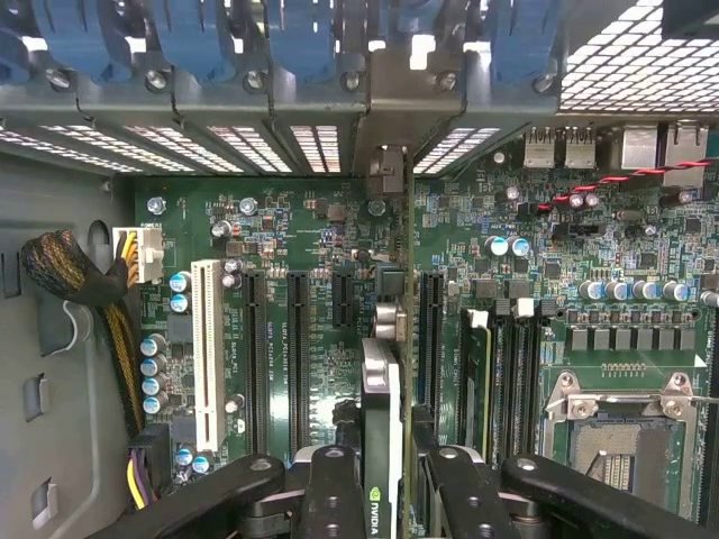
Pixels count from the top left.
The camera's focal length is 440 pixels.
whats closer to the camera the gpu at (382, 410) or the green motherboard at (303, 224) Answer: The gpu is nearer.
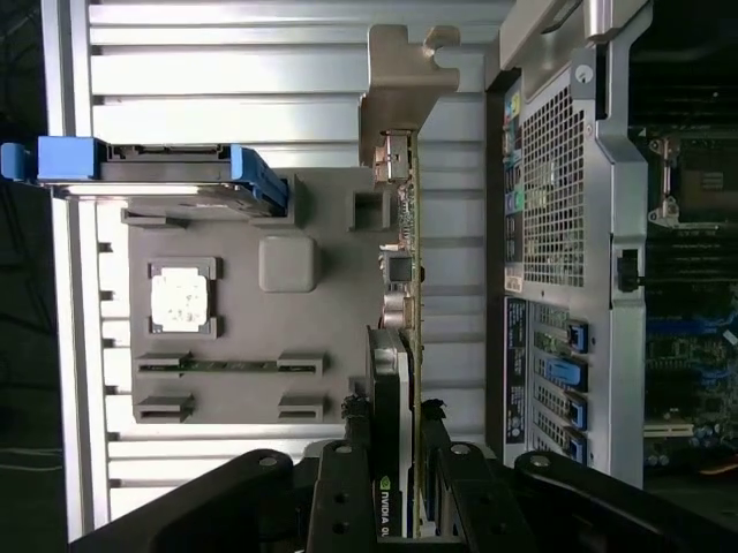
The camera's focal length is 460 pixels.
whats closer to the camera pixel (393, 467) or pixel (39, 48) Answer: Pixel (393, 467) is nearer.
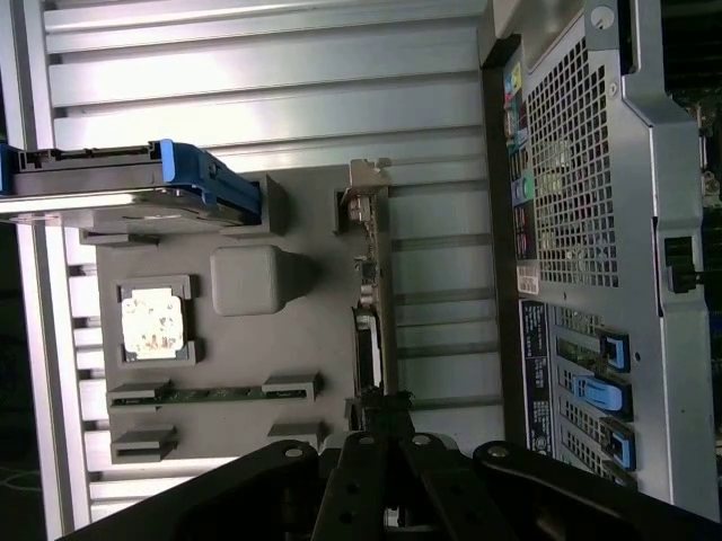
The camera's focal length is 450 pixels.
whats closer to the camera the gpu at (372, 293) or the silver metal bracket at (367, 186) Answer: The silver metal bracket is nearer.
